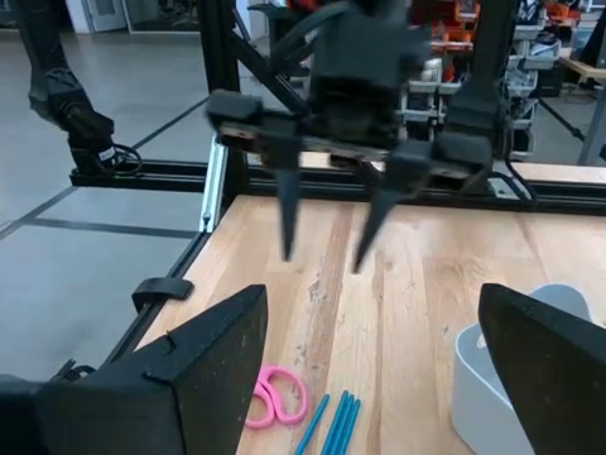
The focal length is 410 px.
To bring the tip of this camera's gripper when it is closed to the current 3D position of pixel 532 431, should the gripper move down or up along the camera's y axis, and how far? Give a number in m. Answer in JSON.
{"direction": "down", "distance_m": 0.023}

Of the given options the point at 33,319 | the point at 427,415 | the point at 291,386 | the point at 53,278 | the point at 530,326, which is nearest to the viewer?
the point at 530,326

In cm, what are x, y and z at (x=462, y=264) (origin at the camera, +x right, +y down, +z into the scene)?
(19.3, 4.5, 47.9)

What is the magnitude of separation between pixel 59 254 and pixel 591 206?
2.223m

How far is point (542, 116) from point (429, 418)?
12.738ft

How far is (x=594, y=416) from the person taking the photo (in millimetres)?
62

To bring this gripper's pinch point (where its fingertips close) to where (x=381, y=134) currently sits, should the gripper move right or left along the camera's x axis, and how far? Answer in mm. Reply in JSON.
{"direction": "right", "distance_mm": 30}

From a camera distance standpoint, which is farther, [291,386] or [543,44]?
[543,44]

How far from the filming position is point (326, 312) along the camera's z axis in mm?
423

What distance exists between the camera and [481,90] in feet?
1.689

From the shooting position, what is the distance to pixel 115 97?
4.150 m

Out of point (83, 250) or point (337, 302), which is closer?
point (337, 302)

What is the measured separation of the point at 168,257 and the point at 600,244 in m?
1.834

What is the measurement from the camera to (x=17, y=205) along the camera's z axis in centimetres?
254.2

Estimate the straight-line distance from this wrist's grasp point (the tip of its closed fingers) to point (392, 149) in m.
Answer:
0.165

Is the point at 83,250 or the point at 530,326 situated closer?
the point at 530,326

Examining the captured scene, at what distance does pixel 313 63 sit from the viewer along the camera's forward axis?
208mm

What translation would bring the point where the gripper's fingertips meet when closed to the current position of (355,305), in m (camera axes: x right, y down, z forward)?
(0.037, 0.063, 0.322)

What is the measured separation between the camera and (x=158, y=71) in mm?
5113

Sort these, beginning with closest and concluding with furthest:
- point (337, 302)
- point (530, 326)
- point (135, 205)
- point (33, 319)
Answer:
point (530, 326) < point (337, 302) < point (33, 319) < point (135, 205)

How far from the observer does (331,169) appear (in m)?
0.665

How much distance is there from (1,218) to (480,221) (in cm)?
268.6

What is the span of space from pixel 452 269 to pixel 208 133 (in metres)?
3.078

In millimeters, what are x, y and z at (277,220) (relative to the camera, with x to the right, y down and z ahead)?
(-35, -10, 582)

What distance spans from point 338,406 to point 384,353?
71 mm

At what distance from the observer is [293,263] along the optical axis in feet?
1.629

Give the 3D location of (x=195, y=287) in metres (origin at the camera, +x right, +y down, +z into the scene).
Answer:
(-0.119, 0.067, 0.466)
